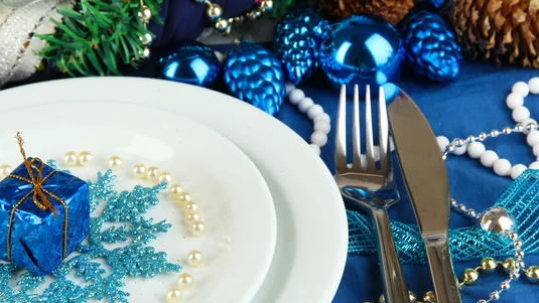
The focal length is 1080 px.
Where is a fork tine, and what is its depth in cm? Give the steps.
Pixel: (341, 132)
Edge pixels: (339, 170), (343, 85)
Size in pixels = √((343 - 339)² + (170 - 85)²) = 85 px
Actual size ≈ 4.2 cm
Distance from the camera = focal length · actual size / size in pixels = 1080 · 4.2 / 85 = 53.4 cm
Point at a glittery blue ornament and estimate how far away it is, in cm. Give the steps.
Pixel: (361, 52)
Edge pixels: (318, 52), (403, 51)
Size in pixels = √((403 - 318)² + (52 - 51)²) = 85 px
Actual size ≈ 4.5 cm
Distance from the camera = focal length · actual size / size in pixels = 1080 · 4.5 / 85 = 57.2 cm
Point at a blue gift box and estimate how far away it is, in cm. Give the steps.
Pixel: (36, 216)
Edge pixels: (1, 259), (72, 175)
Size in pixels = √((72 - 1)² + (259 - 175)²) = 110 px
Actual size ≈ 4.4 cm
Distance from the camera = focal length · actual size / size in pixels = 1080 · 4.4 / 110 = 43.2 cm
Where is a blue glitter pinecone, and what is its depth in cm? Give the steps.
Pixel: (298, 42)
Edge pixels: (293, 83), (302, 8)
Size in pixels = √((302 - 293)² + (83 - 8)²) = 76 px
Actual size ≈ 4.1 cm
Distance from the camera = focal length · actual size / size in pixels = 1080 · 4.1 / 76 = 58.3 cm
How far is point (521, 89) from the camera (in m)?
0.581
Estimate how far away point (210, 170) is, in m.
0.474
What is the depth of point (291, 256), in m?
0.434
